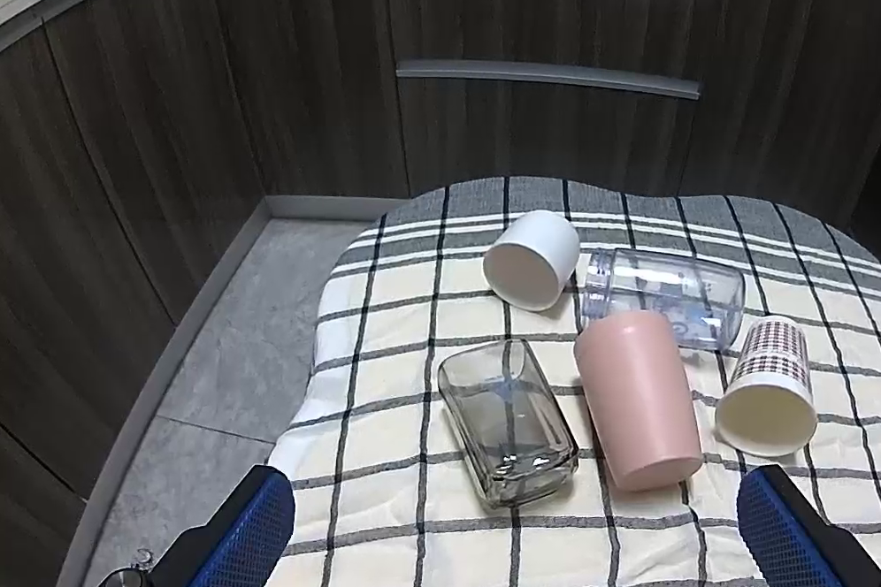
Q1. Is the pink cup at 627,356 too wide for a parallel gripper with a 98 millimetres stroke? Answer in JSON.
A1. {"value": false}

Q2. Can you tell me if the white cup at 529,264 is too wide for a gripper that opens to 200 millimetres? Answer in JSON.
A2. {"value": false}

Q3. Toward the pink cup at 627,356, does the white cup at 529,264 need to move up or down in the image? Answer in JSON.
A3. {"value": "down"}

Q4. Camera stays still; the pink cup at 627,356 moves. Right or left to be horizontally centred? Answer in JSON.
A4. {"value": "left"}

